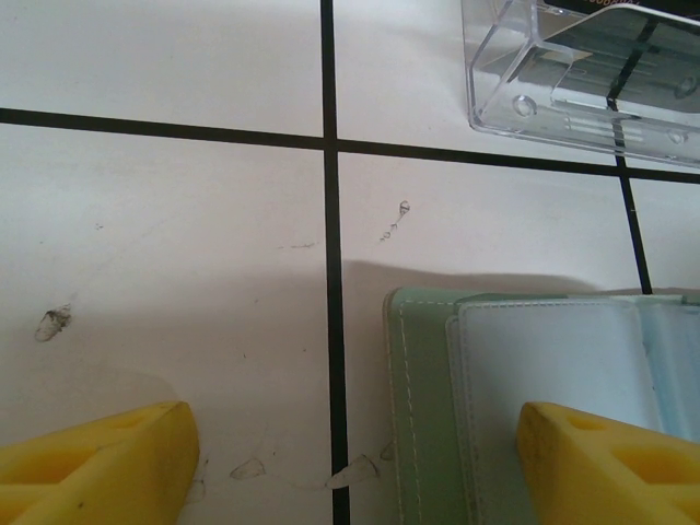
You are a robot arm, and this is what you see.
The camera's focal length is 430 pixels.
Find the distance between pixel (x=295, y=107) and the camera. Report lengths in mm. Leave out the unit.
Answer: 120
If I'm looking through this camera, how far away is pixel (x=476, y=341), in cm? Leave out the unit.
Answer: 10.2
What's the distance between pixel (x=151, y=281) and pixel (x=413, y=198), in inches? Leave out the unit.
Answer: 2.8
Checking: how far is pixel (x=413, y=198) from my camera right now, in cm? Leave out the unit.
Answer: 12.2
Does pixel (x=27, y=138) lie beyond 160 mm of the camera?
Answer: no
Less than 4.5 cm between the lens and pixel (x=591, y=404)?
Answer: no
